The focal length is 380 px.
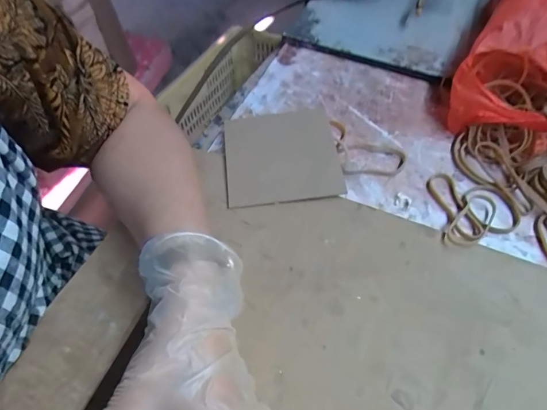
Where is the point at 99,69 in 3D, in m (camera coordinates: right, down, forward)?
(-0.130, -0.101, 0.280)

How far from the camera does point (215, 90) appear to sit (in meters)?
1.135

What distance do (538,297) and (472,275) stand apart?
0.049 metres

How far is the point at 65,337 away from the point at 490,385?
299mm

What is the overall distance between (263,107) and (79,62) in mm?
196

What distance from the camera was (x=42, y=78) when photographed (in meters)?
0.234

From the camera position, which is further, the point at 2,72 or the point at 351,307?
the point at 351,307

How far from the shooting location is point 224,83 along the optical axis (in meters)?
1.115

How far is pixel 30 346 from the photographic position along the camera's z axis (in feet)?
0.872

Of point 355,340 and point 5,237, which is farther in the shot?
point 355,340

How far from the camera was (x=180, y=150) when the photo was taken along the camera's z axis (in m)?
0.310

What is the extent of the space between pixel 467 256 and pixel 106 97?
1.016ft

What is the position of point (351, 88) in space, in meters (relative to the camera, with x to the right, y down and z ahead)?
(0.091, -0.134, 0.435)

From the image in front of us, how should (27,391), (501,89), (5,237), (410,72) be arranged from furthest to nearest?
(410,72) > (501,89) > (27,391) > (5,237)

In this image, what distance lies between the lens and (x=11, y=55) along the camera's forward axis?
20.9 cm

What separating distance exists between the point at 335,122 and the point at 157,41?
4.475 ft

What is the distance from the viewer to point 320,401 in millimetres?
253

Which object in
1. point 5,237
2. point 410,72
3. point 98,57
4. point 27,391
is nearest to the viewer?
point 5,237

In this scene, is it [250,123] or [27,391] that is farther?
[250,123]

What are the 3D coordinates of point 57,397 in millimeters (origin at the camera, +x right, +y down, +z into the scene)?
(-143, 128, 249)

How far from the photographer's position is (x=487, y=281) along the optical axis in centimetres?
29.5

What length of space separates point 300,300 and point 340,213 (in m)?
0.086

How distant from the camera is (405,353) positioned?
26.6 centimetres
